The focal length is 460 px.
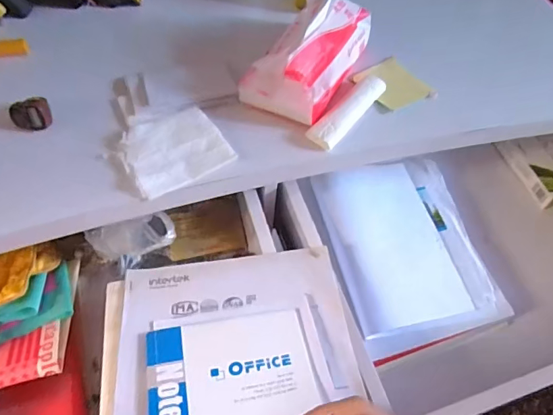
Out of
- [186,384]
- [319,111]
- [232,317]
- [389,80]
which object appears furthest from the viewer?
[389,80]

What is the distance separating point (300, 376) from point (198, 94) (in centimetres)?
31.1

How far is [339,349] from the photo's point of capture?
424mm

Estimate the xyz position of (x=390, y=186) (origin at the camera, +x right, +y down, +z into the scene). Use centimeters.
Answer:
(14.7, -2.7, 58.3)

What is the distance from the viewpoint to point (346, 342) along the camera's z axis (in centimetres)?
43.0

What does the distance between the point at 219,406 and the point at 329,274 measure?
6.73 inches

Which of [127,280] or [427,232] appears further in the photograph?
[427,232]

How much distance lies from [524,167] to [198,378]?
520mm

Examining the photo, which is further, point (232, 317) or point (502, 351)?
point (502, 351)

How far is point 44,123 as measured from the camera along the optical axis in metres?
0.463

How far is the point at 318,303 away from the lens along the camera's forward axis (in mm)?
453

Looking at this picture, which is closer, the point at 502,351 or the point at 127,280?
the point at 127,280

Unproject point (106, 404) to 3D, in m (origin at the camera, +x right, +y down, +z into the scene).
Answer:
(-0.138, 0.160, 0.377)

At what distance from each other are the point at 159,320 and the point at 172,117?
0.204 metres

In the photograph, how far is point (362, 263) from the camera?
1.715 feet

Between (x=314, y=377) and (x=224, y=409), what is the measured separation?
0.269 ft

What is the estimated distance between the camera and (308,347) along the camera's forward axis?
421 millimetres

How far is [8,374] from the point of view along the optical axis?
0.413m

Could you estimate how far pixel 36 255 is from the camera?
480 millimetres

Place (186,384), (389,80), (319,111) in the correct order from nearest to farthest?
(186,384) < (319,111) < (389,80)

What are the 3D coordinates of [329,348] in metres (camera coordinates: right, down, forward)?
(0.049, 0.131, 0.423)

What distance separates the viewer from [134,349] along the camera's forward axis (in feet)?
1.345

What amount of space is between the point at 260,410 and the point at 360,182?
303 millimetres
